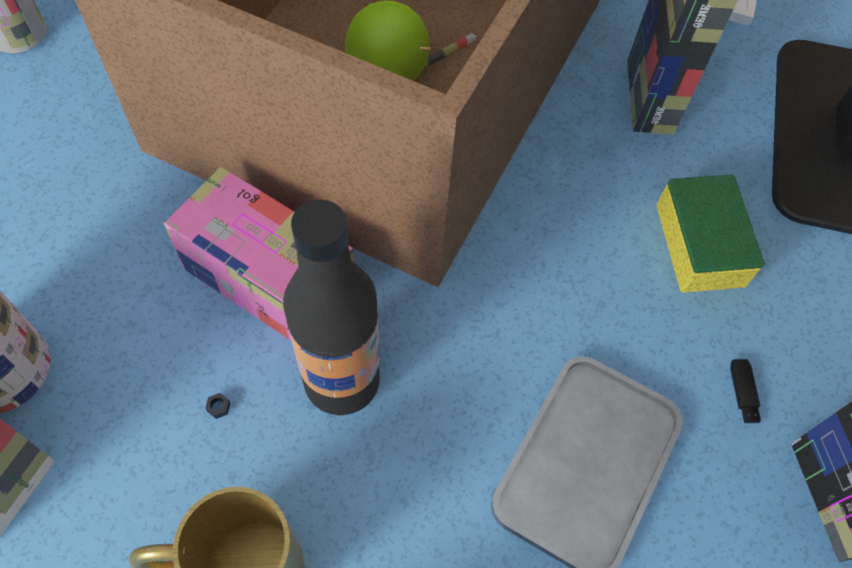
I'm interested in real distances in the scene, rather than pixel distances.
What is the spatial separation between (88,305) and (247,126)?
0.663ft

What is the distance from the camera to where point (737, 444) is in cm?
63.7

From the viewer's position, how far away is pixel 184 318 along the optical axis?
0.67 m

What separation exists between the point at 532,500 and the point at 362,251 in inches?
9.76

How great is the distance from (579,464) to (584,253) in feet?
0.61

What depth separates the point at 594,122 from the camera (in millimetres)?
780

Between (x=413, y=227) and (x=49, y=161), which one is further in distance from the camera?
(x=49, y=161)

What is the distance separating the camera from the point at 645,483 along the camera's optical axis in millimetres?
617

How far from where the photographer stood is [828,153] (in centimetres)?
76.1

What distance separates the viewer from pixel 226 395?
2.101 feet

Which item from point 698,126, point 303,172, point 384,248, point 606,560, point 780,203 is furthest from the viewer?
point 698,126

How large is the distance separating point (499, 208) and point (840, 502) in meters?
0.35

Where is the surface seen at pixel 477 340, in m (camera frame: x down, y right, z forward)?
(0.046, 0.042, 0.670)

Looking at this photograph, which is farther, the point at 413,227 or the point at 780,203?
the point at 780,203

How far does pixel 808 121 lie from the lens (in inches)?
30.62

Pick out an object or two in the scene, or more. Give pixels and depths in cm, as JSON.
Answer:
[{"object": "sponge", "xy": [708, 233], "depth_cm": 67.8}, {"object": "tray", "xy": [587, 466], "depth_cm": 62.1}]

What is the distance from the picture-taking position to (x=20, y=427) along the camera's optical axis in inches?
24.52

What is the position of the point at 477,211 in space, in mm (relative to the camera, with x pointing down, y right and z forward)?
(-62, 45, 713)
